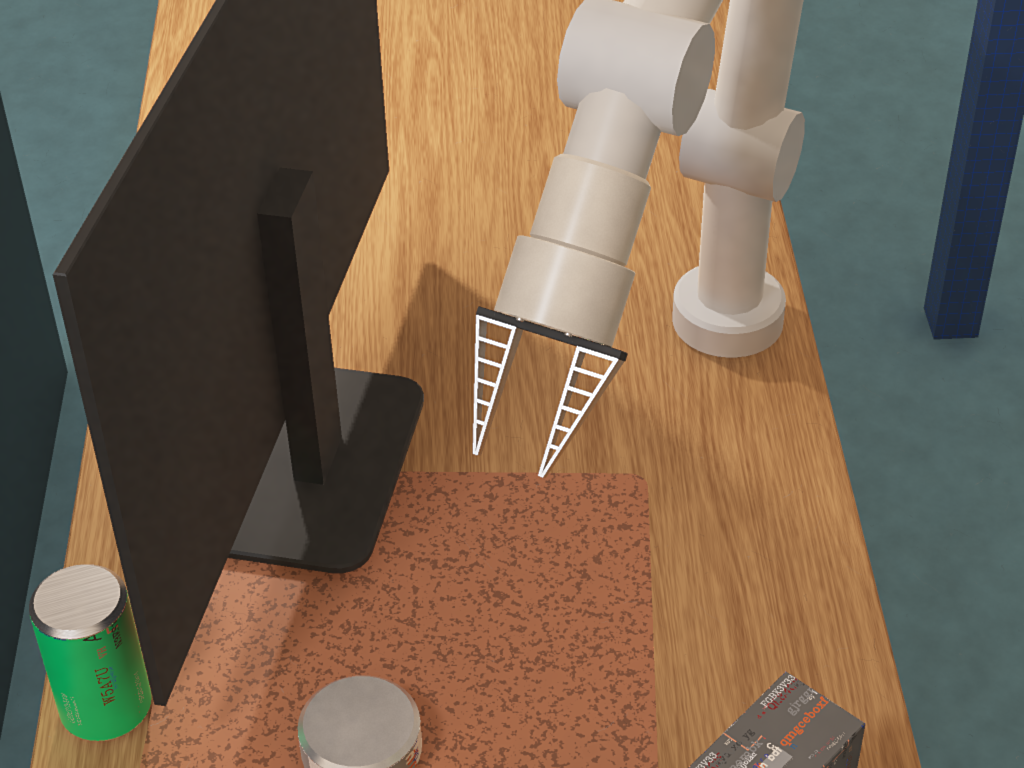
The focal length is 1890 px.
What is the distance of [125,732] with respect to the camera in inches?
52.64

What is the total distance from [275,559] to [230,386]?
0.187 meters

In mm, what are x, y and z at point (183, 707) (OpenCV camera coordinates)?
(-237, 233, 1359)

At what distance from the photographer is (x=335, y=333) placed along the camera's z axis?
165.5cm

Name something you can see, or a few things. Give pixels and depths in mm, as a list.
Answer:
- monitor (237, 316): 1316 mm

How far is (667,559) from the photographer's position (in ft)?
4.778

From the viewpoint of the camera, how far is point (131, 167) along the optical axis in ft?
3.556

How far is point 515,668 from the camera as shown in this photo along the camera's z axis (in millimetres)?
1380

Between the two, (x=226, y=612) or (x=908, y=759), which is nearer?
(x=908, y=759)

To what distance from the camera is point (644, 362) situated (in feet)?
5.319

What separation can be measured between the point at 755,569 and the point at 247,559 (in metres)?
0.392

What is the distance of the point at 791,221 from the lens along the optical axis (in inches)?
126.10

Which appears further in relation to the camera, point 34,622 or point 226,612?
point 226,612

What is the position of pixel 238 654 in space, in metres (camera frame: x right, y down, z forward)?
(-0.202, 0.200, 1.394)

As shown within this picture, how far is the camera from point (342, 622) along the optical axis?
1415 mm

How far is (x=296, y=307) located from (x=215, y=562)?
0.639 feet

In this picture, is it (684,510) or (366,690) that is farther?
(684,510)

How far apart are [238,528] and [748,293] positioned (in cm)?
49.1
